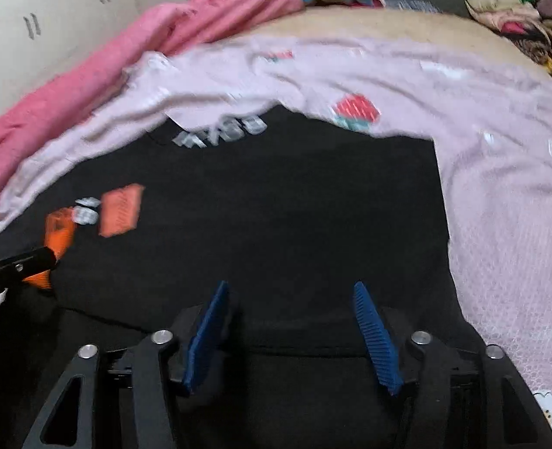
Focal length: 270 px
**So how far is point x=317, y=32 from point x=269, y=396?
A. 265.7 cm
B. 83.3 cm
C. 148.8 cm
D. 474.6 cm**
B

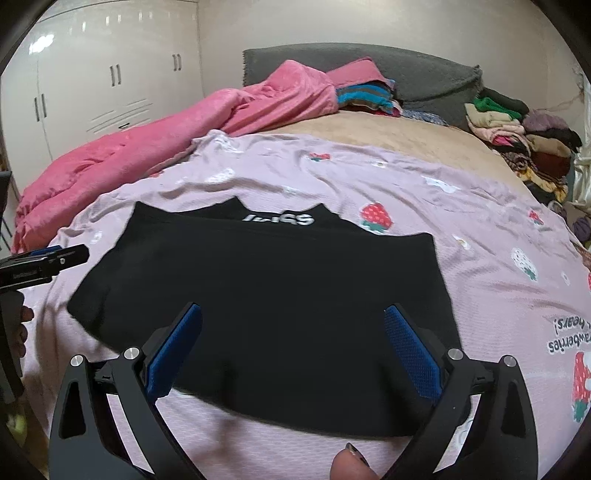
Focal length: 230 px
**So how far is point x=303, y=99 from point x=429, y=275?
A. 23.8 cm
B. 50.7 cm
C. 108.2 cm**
C

